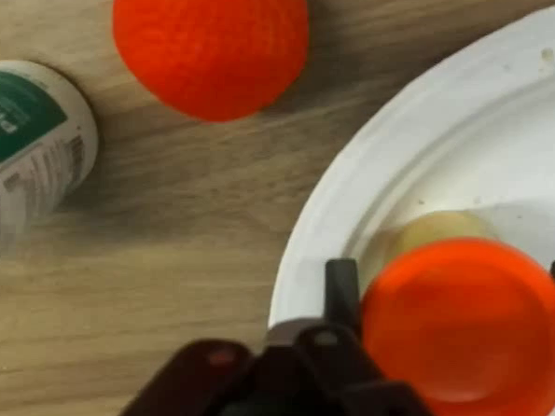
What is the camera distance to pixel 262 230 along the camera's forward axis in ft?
0.69

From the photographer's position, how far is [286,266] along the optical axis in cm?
19.6

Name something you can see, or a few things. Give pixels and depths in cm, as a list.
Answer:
- orange ball [212,26]: 14.4 cm
- yellow tub [464,342]: 15.5 cm

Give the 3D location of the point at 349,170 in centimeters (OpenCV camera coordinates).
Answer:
(1.9, -1.0, 18.0)

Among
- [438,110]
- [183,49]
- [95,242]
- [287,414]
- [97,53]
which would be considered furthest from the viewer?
[95,242]

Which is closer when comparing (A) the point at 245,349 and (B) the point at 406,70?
(A) the point at 245,349

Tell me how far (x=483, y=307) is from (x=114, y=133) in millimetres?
116

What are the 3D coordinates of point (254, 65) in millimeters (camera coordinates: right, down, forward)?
(-5, -31, 151)

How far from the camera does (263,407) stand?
11.5 cm

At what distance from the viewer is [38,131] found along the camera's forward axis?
0.17 m

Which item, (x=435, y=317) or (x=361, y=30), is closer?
(x=435, y=317)

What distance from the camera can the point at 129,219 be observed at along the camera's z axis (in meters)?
0.21

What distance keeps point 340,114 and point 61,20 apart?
0.265 feet

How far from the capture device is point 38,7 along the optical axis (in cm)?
19.2

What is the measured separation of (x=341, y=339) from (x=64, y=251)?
12.7 centimetres

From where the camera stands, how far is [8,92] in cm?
17.3

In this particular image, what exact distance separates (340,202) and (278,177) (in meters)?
0.03

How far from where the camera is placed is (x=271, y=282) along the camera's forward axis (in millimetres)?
218
